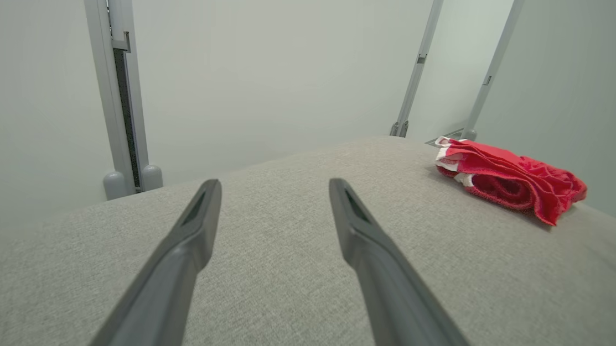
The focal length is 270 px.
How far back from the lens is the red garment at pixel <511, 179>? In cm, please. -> 30.2
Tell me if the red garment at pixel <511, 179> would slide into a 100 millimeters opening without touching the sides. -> yes
